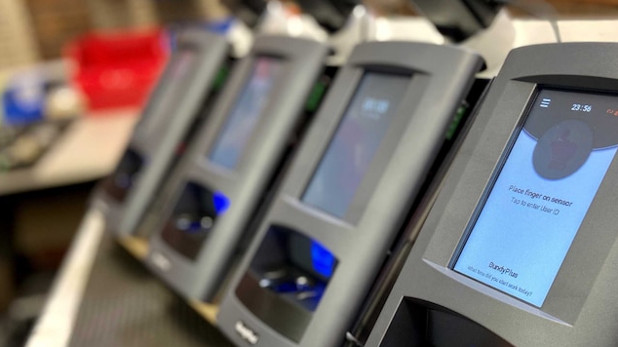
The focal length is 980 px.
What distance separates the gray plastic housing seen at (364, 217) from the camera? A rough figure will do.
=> ~59 cm
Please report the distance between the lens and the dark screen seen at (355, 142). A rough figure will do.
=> ~64 cm
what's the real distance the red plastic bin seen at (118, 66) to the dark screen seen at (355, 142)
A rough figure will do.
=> ~110 cm
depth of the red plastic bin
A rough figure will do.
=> ~162 cm
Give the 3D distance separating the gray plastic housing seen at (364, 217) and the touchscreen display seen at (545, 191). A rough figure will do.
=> ~14 cm
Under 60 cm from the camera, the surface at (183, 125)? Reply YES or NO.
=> NO
